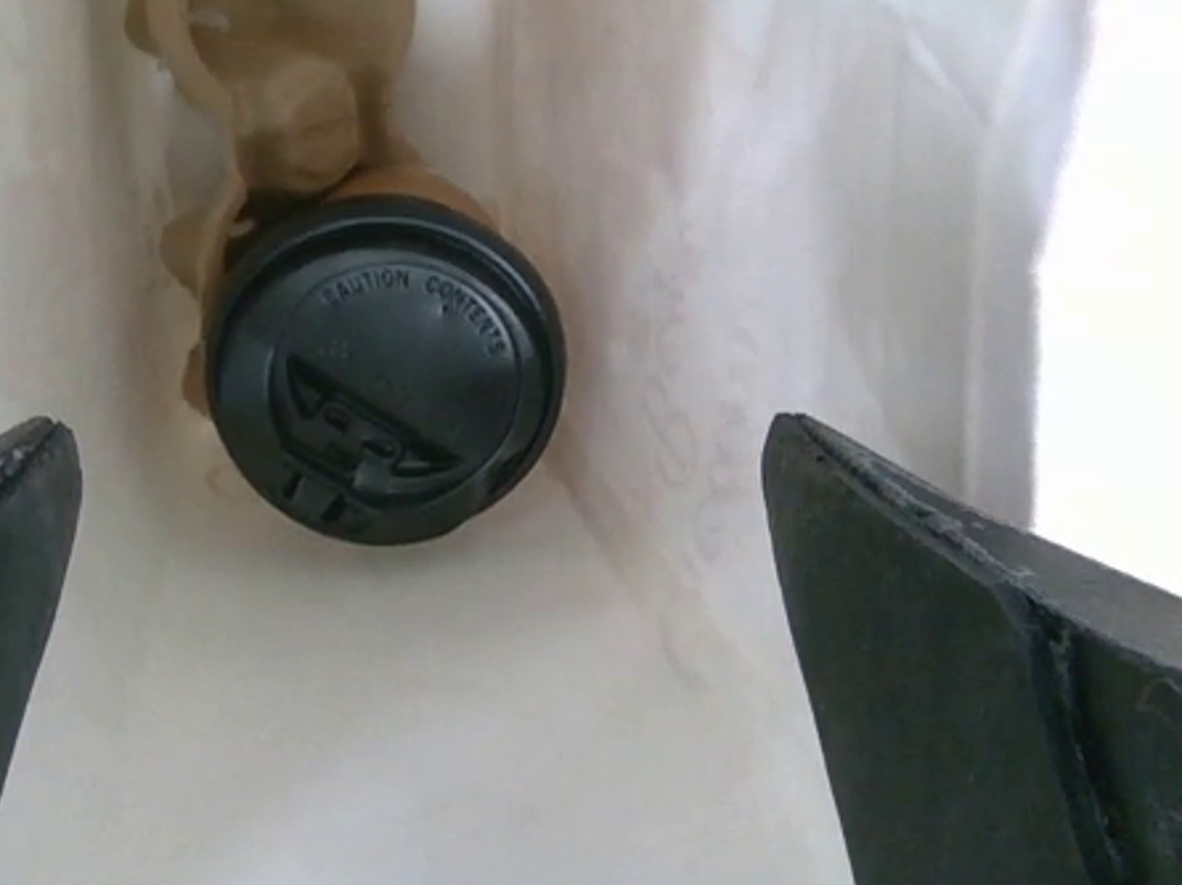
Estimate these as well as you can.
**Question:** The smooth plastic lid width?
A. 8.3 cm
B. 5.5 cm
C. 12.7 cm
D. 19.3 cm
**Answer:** A

